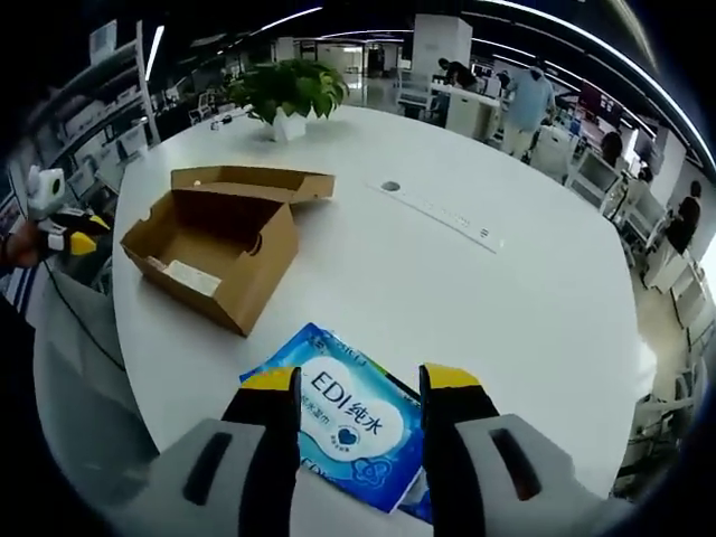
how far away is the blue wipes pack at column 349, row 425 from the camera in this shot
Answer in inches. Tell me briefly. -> The blue wipes pack at column 349, row 425 sits about 6.5 in away.
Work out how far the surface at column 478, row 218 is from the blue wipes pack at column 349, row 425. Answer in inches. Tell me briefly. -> ~16.3 in
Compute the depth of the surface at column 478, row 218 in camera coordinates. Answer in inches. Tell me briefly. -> Close to 16.3 in.
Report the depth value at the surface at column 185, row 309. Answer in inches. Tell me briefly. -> Depth: 10.8 in.
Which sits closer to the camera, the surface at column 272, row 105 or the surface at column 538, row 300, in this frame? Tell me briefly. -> I'd say the surface at column 538, row 300.
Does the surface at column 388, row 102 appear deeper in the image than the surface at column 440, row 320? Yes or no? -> yes
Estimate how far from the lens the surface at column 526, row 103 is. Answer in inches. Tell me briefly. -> That's 55.8 in.
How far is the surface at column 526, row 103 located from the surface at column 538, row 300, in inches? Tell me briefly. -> Close to 92.7 in.
